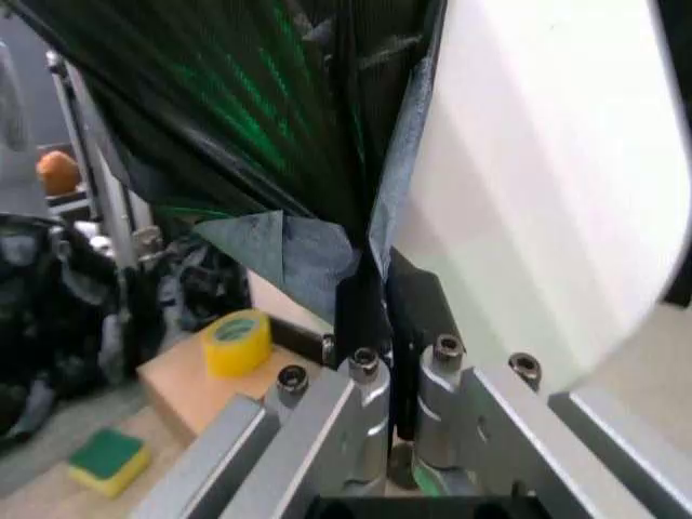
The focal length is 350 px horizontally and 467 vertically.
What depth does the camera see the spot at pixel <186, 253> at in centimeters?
106.8 cm
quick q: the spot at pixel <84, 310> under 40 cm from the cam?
No
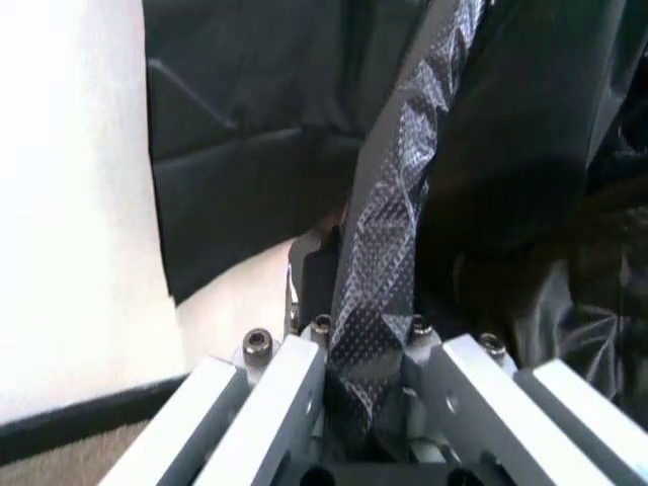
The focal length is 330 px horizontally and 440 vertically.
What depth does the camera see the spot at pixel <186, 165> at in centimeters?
28.7 cm
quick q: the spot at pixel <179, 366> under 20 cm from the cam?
No
